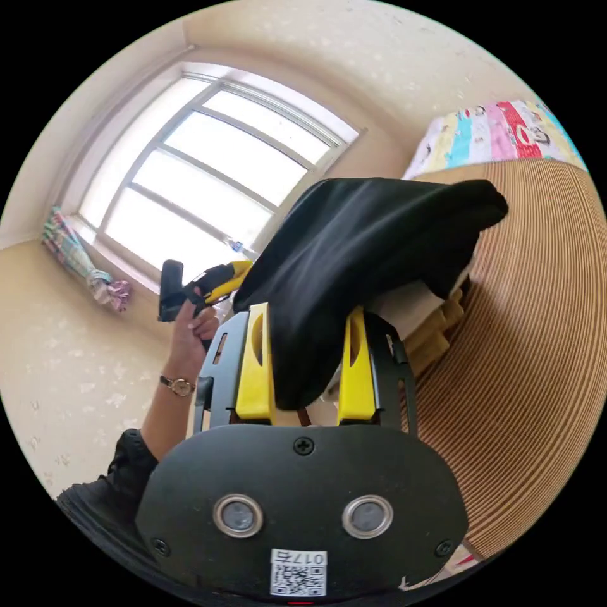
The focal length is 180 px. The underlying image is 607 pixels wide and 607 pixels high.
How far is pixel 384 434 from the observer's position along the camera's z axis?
0.044 meters

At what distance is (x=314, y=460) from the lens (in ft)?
0.131
